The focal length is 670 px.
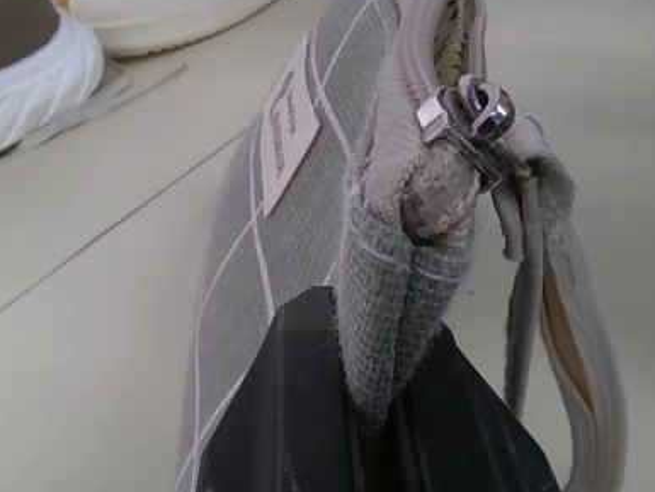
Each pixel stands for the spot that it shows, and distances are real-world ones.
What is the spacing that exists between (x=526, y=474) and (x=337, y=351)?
0.022 metres

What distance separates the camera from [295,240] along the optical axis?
0.468 feet

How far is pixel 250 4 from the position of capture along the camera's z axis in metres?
0.461

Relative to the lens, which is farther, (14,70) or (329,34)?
(14,70)

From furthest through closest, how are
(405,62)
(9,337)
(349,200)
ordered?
(9,337), (405,62), (349,200)

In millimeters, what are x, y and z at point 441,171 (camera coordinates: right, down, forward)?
(11, -7, 66)

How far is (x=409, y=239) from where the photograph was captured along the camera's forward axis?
6.4 centimetres

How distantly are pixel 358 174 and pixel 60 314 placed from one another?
0.627ft

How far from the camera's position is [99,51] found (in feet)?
1.279

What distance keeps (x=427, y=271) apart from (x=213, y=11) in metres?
0.417

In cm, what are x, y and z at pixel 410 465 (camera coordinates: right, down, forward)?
(0.8, 2.0, 6.2)

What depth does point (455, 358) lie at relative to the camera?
71mm

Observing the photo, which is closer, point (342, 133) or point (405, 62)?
point (405, 62)

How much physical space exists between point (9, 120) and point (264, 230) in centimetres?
26.0

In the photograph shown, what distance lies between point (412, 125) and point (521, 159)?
0.46 inches

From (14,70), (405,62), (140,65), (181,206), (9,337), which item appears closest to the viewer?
(405,62)

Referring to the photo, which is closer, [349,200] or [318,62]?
[349,200]

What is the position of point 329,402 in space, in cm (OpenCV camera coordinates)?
(0.0, 1.5, 6.5)

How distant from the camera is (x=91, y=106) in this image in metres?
0.381

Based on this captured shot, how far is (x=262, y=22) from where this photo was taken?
44.9 cm

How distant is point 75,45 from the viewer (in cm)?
37.6

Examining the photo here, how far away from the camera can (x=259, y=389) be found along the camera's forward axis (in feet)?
0.223

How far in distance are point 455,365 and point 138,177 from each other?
0.257 metres
